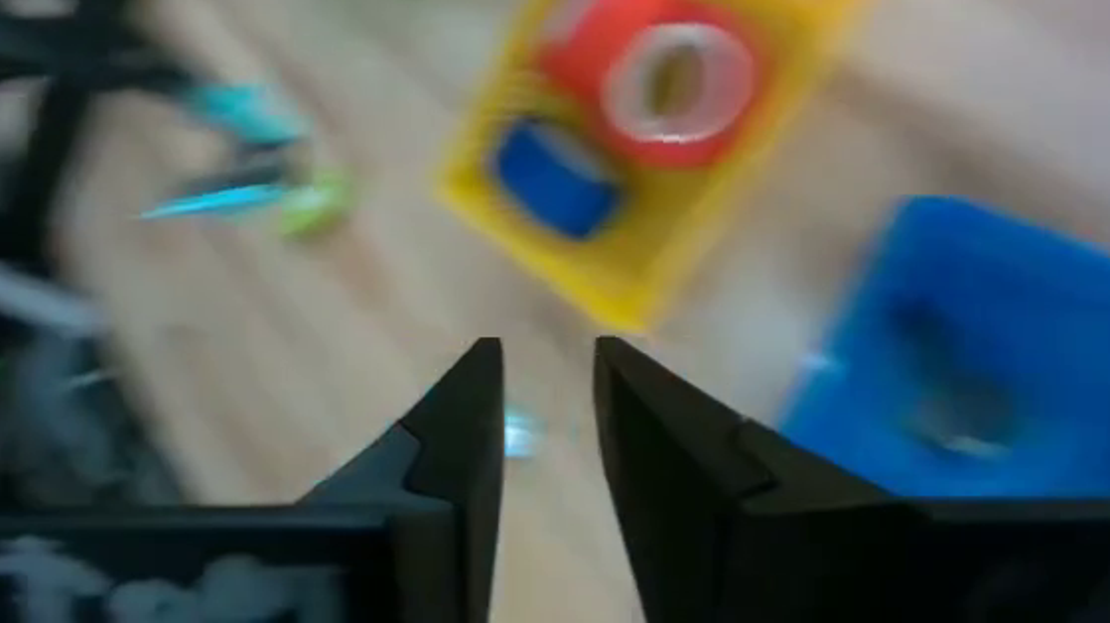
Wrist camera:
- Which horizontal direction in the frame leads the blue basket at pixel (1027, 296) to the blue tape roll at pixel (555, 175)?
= left
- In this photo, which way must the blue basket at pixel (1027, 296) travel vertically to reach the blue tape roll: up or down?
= up
